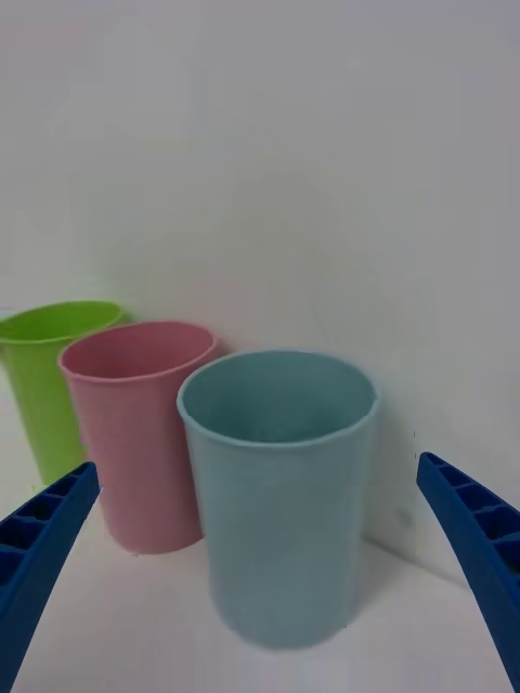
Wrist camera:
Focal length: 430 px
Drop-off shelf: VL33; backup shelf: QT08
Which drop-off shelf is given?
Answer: The drop-off shelf is VL33.
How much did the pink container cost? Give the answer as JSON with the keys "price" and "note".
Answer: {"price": null, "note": "The price can't be told from the photo."}
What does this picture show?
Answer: Three open, empty-looking cup-shaped containers in green, pink and light blue stand in a row on a white surface by a pale wall, with blue gripper fingers at the edges.
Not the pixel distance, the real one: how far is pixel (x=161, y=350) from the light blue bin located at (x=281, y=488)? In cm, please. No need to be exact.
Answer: 29
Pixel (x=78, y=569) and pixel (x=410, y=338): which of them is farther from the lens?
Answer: pixel (x=78, y=569)
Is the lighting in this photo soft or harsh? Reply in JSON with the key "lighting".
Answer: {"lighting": "soft"}
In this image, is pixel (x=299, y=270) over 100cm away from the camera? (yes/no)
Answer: no
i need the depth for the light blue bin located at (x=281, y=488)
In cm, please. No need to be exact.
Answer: 30
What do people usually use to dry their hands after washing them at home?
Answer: A hand towel
